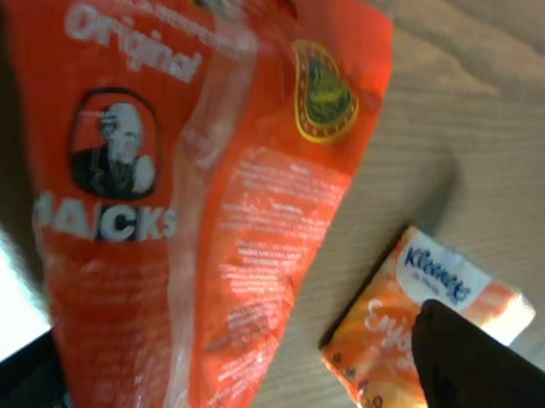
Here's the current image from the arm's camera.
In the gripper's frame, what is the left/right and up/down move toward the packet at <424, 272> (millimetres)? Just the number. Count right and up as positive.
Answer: (+68, -43)
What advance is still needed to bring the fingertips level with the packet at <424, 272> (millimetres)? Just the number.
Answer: 71
